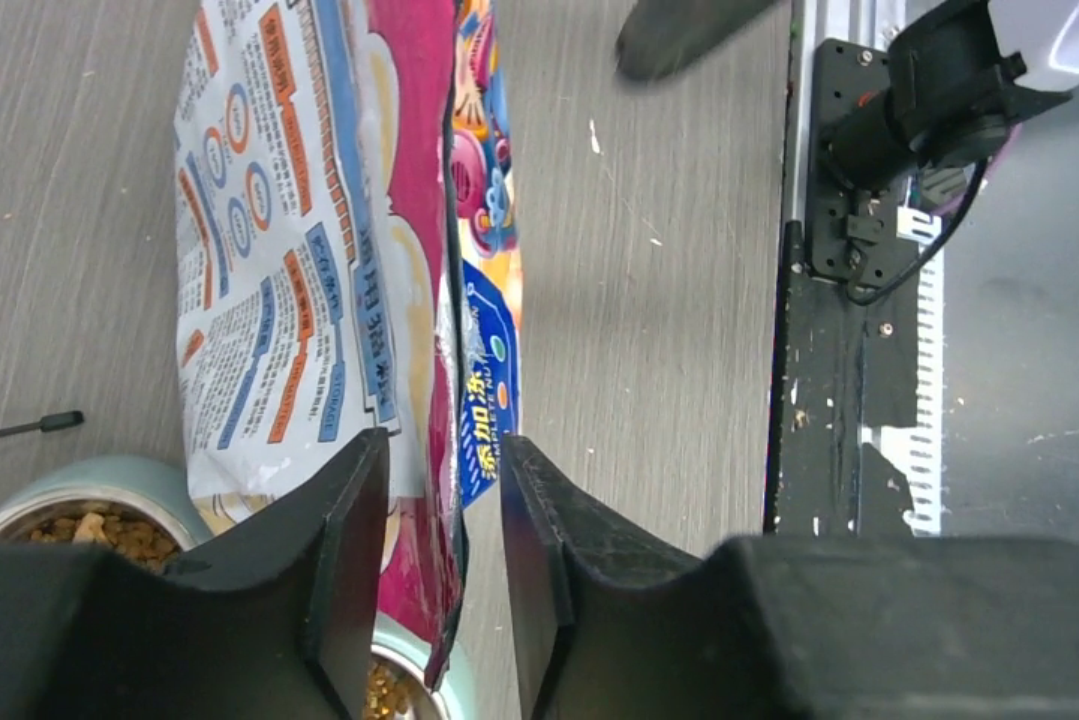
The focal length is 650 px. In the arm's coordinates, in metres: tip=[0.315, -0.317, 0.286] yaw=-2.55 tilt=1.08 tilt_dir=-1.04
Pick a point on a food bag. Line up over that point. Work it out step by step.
Food bag: at (481, 164)
Going straight down, the gripper lands at: (396, 478)
Offset right in the picture ≈ 0.024 m
Offset up in the picture ≈ 0.116 m
Picture right, in the arm's axes = (cos(yaw), sin(yaw)) = (cos(-2.55), sin(-2.55)) = (-0.830, -0.558)
Picture up, in the arm's axes = (-sin(yaw), cos(yaw)) = (0.558, -0.830)
Move = offset right × picture right + offset up × picture up = 0.024 × (-0.830, -0.558) + 0.116 × (0.558, -0.830) = (0.045, -0.110) m
Target = tip + move = (0.315, -0.317) + (0.045, -0.110) = (0.360, -0.427) m
Distance to move = √(0.045² + (-0.110)²) = 0.119 m
Lined up to begin with (within 0.02 m)? 0.119 ≥ 0.02, so no
